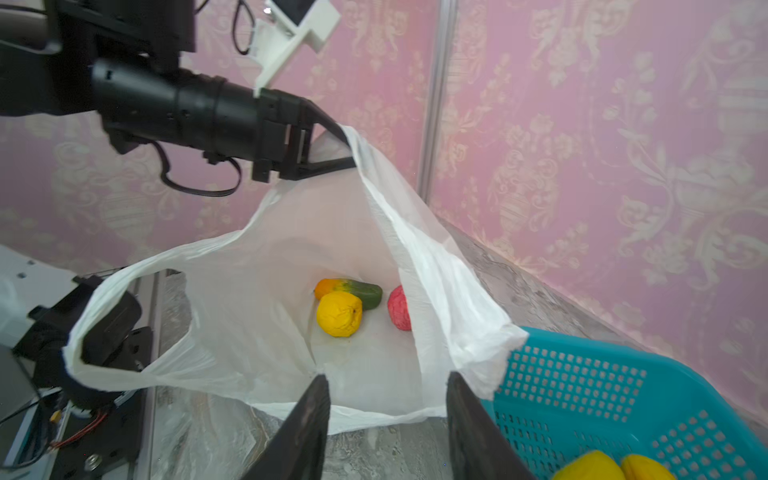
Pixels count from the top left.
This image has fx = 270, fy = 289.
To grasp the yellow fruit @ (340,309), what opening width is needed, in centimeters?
7 cm
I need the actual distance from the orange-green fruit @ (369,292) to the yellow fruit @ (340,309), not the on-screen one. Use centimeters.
8 cm
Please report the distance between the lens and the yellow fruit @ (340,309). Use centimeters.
43 cm
